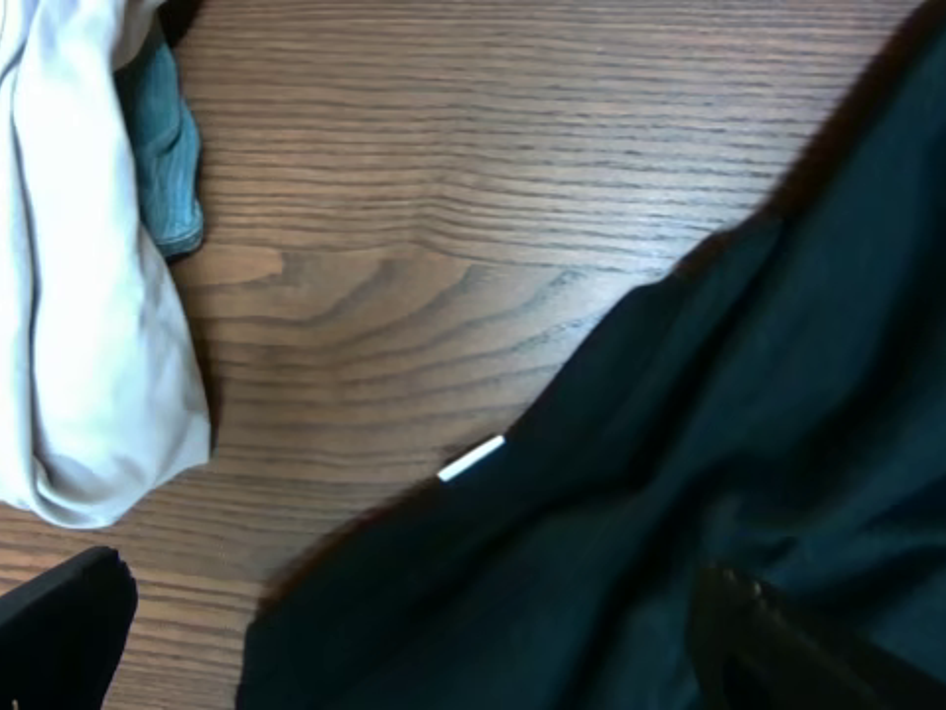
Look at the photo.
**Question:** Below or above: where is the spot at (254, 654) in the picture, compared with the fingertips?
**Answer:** below

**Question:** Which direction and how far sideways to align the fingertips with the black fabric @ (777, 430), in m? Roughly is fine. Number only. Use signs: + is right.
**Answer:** 0.11

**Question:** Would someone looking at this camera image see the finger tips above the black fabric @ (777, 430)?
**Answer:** no

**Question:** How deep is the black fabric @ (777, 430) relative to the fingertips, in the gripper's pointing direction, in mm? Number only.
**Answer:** 96

